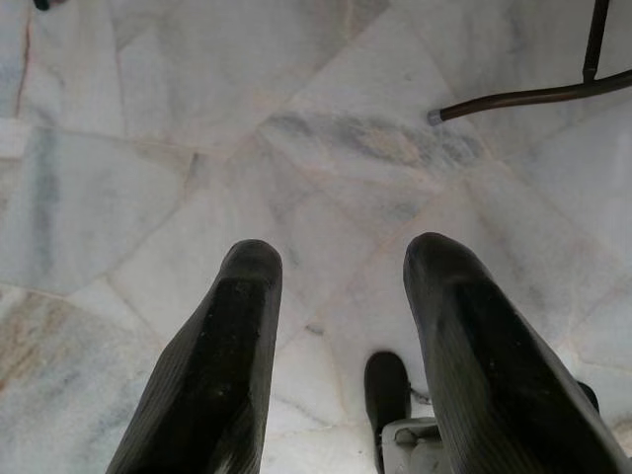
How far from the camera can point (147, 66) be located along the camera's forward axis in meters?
0.803

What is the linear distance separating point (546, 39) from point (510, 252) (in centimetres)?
43.1

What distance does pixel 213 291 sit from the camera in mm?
72

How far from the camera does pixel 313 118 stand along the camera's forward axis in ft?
2.402

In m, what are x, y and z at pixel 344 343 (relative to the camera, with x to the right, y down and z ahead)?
(0.042, 0.173, 0.652)

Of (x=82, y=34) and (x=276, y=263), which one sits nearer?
(x=276, y=263)

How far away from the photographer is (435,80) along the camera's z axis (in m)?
0.728

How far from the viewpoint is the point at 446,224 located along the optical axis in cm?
67.5

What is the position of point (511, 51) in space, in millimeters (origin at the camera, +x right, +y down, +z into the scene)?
(360, -345, 746)

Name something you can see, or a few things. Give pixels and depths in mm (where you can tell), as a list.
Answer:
- pale marble floor (149, 148): 753 mm
- dark table leg (533, 94)

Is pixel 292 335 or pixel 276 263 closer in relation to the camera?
pixel 276 263

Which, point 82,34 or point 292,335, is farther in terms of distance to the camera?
point 82,34

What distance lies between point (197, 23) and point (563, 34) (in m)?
0.725

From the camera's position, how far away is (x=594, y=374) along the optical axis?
621 mm

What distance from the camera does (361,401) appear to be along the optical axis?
24.96 inches

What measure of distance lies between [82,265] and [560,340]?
2.690ft

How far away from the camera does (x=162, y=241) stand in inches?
28.07

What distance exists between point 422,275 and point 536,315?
0.653 m
